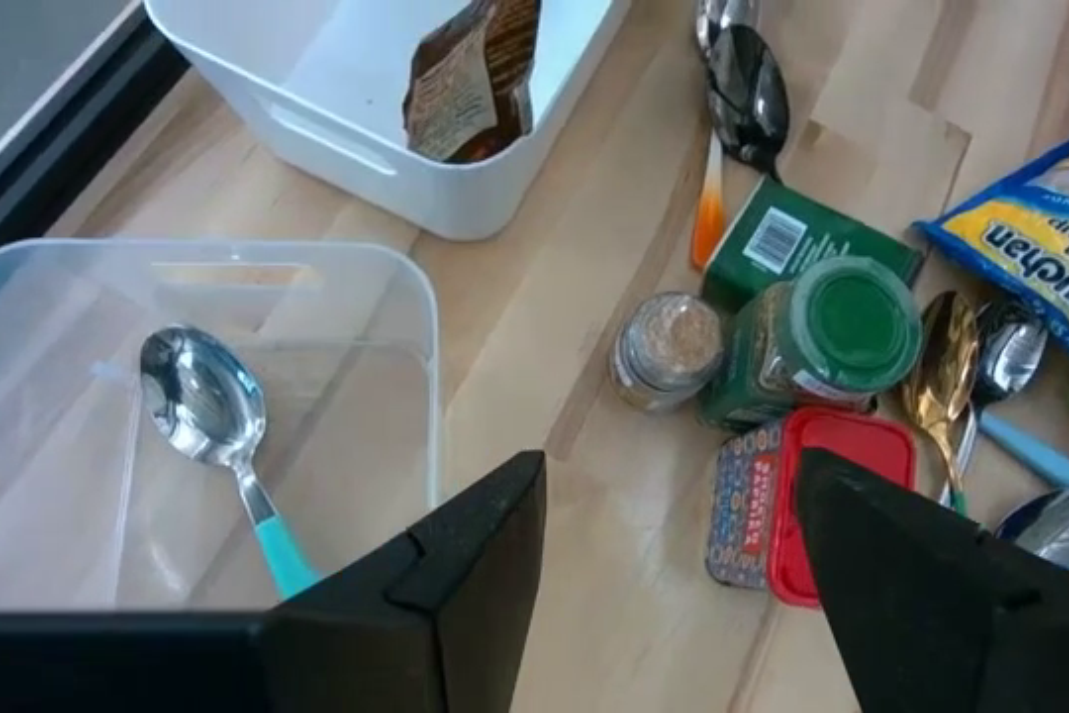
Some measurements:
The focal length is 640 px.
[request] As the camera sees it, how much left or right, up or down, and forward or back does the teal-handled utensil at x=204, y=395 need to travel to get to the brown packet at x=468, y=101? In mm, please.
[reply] Right: 100 mm, up: 110 mm and forward: 0 mm.
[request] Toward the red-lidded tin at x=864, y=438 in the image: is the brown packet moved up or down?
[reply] Down.
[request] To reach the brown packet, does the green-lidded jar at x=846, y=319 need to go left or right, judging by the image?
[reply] Left.
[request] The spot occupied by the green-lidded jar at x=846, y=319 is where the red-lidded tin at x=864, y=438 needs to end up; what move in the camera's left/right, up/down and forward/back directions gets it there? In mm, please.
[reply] Left: 13 mm, up: 39 mm and back: 18 mm.
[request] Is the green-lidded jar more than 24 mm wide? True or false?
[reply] True.
